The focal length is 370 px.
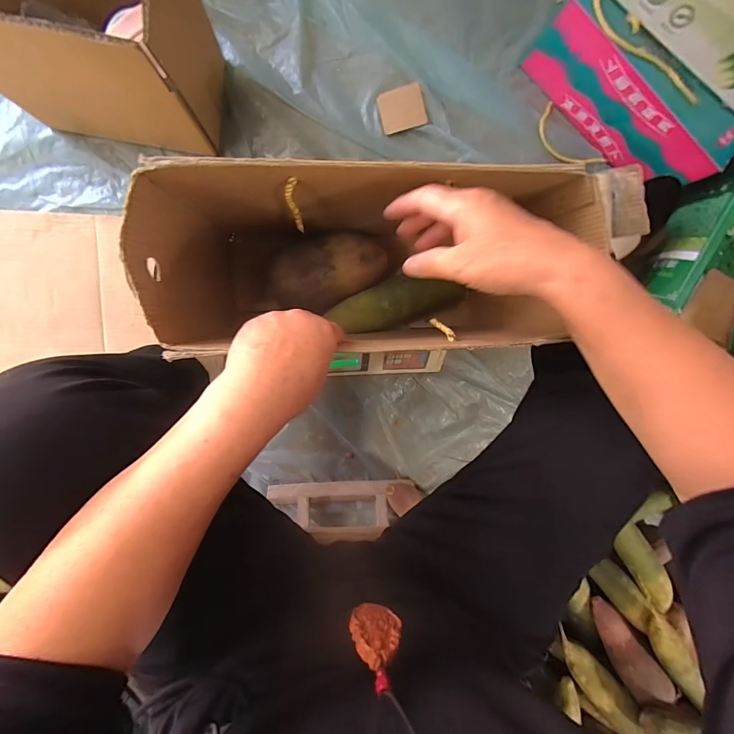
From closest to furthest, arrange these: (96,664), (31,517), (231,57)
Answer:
(96,664), (31,517), (231,57)

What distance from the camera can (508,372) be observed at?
703 mm

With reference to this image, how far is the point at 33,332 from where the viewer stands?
0.607m

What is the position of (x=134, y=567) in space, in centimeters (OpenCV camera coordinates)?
(-12.3, 10.6, 19.7)

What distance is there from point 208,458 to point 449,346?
0.203 metres

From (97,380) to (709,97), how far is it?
834 millimetres

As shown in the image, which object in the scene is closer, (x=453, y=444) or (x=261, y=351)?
(x=261, y=351)

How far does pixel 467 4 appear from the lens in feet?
2.072

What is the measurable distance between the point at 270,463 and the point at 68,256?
47.5 cm

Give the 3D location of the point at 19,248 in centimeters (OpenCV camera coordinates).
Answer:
(-55.2, -18.9, 59.3)

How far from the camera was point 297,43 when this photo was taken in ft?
1.981

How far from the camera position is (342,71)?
614 mm

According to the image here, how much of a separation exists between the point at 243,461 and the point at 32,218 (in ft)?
2.125

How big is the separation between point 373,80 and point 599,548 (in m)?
0.725

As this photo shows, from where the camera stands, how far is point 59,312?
61.2cm

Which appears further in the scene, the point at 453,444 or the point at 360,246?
the point at 453,444

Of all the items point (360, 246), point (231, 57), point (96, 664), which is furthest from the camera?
point (231, 57)

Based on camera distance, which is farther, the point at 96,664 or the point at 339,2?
the point at 339,2

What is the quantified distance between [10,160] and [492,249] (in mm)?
752

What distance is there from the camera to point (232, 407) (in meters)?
0.228

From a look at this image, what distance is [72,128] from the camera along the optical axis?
0.550 meters

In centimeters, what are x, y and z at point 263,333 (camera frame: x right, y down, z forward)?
(-7.5, -2.4, 27.0)

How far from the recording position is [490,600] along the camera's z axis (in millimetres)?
379
